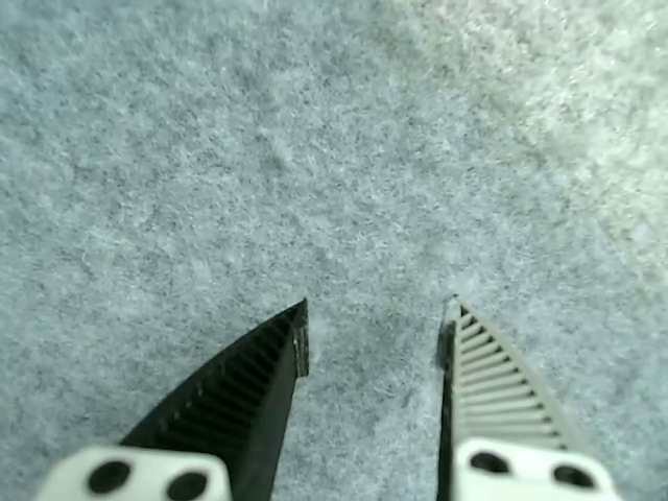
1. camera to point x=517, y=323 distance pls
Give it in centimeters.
Somewhere near 15.3 cm.
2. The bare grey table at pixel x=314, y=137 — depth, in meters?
Maybe 0.130 m.
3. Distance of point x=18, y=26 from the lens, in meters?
I'd say 0.118 m.
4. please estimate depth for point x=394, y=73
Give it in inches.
That's 4.9 in.
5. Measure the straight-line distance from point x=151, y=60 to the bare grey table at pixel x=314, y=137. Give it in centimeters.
Around 4.6 cm.
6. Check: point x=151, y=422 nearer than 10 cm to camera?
Yes
